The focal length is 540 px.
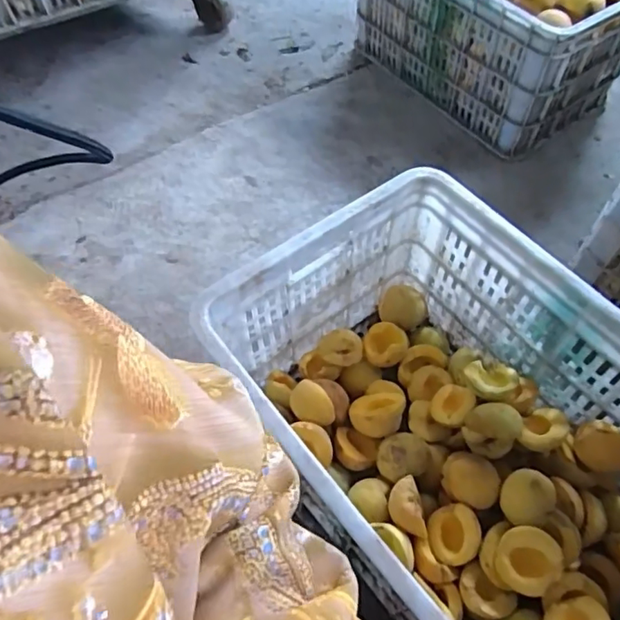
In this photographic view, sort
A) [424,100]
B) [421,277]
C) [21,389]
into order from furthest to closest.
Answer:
[424,100] → [421,277] → [21,389]

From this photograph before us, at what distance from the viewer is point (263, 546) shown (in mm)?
199

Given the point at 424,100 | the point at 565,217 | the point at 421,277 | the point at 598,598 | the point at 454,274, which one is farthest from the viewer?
the point at 424,100

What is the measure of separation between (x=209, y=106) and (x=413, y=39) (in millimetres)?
464

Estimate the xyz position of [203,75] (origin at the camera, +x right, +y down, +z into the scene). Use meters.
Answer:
(-0.246, -0.548, 1.283)

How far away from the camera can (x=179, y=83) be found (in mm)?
1250

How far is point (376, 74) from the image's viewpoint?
1.24m

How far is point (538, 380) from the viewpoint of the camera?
69.2cm

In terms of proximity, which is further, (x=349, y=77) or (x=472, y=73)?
(x=349, y=77)

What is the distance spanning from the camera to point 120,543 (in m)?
0.12

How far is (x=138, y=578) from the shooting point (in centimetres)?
12.0

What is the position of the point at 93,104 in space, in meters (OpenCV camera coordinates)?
(-0.473, -0.455, 1.237)

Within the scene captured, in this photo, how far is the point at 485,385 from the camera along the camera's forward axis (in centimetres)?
67.8

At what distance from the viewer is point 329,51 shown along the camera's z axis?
130.7 cm

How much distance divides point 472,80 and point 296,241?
670mm

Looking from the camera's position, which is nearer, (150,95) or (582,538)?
(582,538)

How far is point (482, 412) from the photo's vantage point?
0.65m

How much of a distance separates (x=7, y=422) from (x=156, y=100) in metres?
1.24

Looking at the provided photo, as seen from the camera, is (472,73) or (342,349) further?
(472,73)

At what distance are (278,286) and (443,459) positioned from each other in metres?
0.31

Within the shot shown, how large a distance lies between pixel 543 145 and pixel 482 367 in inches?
25.16

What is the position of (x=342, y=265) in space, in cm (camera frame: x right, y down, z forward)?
(4.3, -5.8, 69.7)
